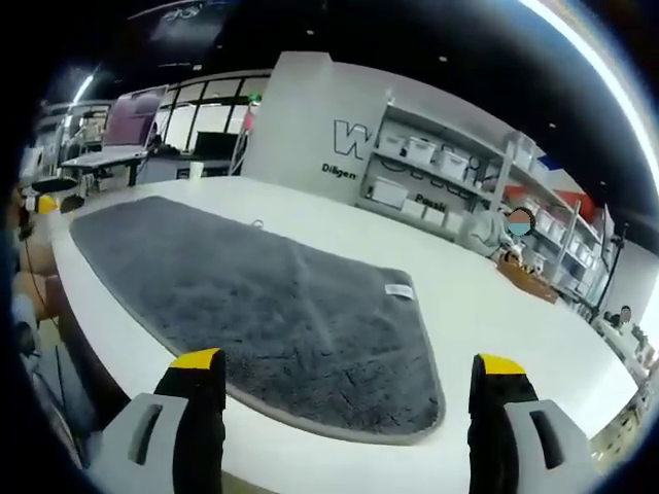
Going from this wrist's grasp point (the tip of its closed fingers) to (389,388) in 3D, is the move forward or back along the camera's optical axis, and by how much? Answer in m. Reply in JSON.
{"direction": "forward", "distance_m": 0.047}

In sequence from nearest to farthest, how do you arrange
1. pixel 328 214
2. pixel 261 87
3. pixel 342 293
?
1. pixel 342 293
2. pixel 328 214
3. pixel 261 87

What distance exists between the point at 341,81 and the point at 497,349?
10.568 ft

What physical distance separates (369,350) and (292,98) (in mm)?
3190

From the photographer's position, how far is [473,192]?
96.78 inches

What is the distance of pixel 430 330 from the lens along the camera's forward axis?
0.945 feet

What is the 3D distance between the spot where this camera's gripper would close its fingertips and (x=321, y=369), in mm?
76

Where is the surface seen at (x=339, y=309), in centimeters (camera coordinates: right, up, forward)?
(-0.2, -6.7, 27.0)

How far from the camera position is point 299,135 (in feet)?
8.440

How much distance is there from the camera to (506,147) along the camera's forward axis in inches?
76.82

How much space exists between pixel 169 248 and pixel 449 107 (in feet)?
10.701

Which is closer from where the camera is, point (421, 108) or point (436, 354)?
point (436, 354)

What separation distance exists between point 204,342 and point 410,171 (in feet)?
9.366

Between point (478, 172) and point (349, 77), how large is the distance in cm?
217.8

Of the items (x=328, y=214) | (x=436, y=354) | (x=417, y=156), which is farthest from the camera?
(x=417, y=156)

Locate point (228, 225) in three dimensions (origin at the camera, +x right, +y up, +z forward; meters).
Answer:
(-0.234, 0.063, 0.405)

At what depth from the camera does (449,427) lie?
138 mm

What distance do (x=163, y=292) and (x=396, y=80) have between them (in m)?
3.271

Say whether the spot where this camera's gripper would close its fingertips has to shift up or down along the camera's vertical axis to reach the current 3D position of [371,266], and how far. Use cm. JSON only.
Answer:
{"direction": "up", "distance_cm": 3.7}

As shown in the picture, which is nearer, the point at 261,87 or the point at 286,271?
the point at 286,271

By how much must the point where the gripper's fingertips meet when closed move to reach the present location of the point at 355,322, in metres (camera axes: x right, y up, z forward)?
(0.006, -0.025, 0.128)

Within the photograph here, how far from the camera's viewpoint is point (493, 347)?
0.913 ft

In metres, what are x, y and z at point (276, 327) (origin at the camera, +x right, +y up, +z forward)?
(-0.067, -0.074, 0.211)

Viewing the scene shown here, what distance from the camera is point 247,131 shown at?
2.342 m

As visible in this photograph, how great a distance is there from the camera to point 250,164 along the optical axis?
8.940ft

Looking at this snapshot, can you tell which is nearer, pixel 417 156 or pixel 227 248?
pixel 227 248

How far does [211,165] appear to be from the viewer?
2337mm
